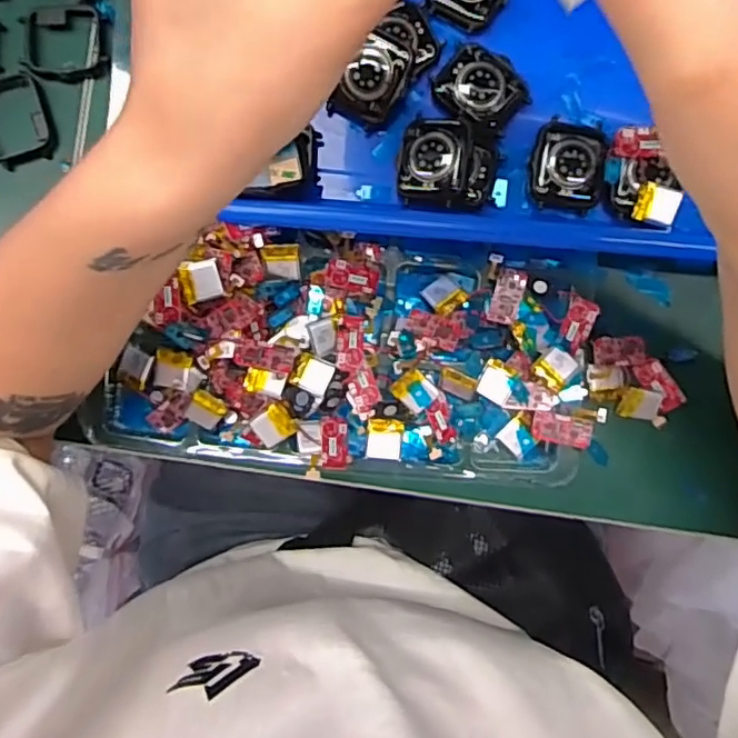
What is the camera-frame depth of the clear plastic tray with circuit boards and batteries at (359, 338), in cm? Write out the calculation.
Opposite edges: (134, 334), (686, 403)
Actual size across the line of sight ≈ 28.4 cm
Size in the image = √((686 − 134)² + (403 − 334)²) = 556 px
Focal length ≈ 670 px
Depth = focal length × actual size / size in the image = 670 × 28.4 / 556 = 34.2 cm
